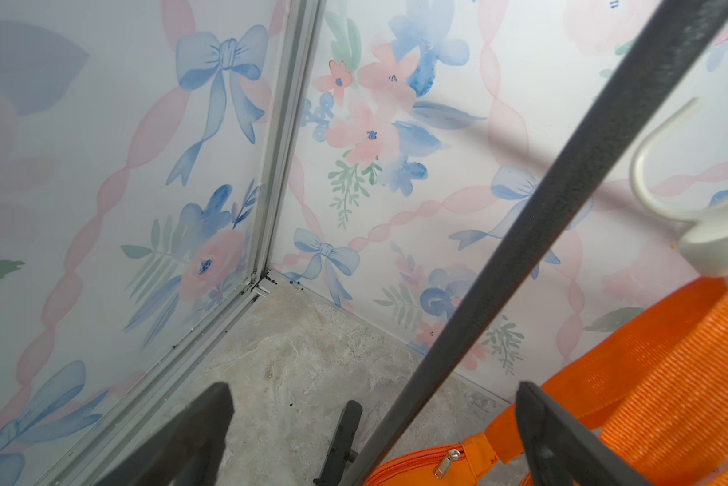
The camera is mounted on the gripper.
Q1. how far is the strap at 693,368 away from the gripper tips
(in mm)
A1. 138 millimetres.

